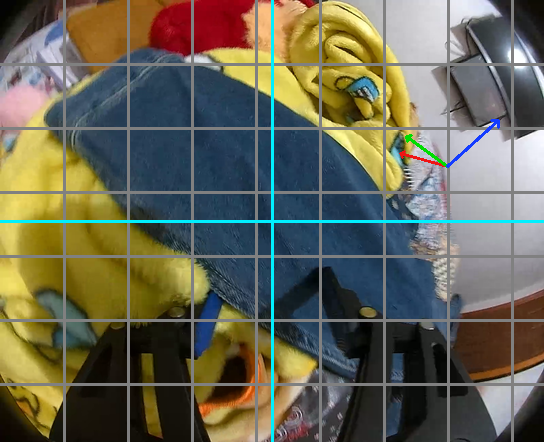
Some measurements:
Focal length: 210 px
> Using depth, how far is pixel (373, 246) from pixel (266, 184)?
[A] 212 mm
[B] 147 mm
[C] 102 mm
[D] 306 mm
[C] 102 mm
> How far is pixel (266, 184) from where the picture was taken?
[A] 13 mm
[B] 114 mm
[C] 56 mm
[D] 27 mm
[B] 114 mm
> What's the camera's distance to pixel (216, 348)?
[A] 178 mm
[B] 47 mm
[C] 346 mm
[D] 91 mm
[D] 91 mm
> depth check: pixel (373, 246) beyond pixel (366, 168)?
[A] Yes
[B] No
[B] No
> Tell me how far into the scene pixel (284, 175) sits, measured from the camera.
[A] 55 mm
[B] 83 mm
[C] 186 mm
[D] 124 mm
[D] 124 mm
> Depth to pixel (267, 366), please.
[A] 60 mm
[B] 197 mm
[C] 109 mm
[C] 109 mm
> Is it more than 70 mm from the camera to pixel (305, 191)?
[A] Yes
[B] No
[A] Yes
